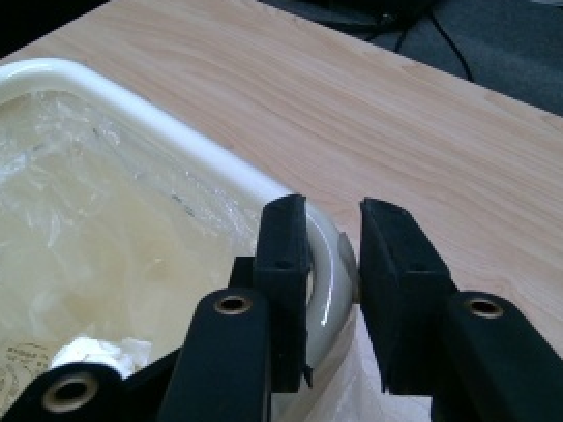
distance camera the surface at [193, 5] about 0.483 m
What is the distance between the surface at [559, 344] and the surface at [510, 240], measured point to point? about 0.067 m
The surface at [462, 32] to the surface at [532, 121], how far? about 1.352 m
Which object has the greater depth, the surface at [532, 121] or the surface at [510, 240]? the surface at [532, 121]
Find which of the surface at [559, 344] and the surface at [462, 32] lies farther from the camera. the surface at [462, 32]
